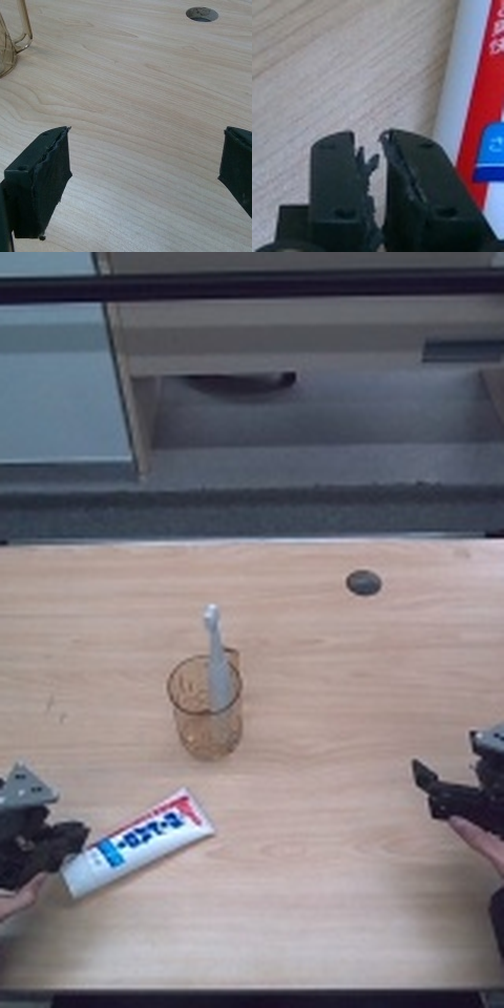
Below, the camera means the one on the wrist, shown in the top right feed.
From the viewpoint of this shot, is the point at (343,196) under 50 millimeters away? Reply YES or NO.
NO
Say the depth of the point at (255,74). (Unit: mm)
143 millimeters
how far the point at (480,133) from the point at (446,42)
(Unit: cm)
4.1 centimeters
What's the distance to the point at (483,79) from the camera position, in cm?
13.0 centimeters
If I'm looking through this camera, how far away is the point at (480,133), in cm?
12.6 centimeters
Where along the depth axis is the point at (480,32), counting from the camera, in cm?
13.6 centimeters
